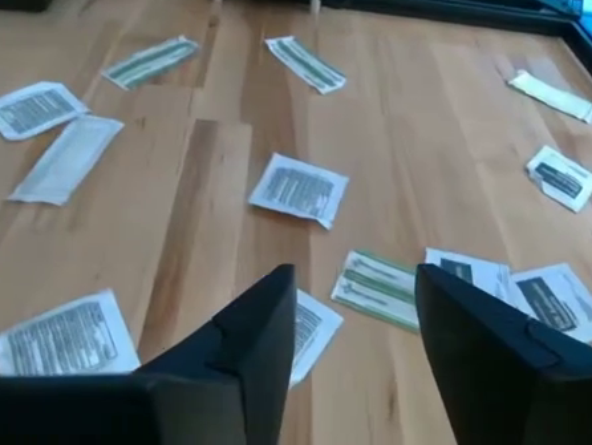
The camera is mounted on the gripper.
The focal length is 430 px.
<question>Does a band rising from the image's bottom edge touch the square sachet at (301,187) before it touches the pale-green striped wrapper at (376,287)?</question>
<answer>No</answer>
<question>If pixel rows were numbered from the bottom of the photo upward, which of the pale-green striped wrapper at (376,287) or the square sachet at (301,187) would sit on a higher-numbered row?</question>
<answer>The square sachet</answer>
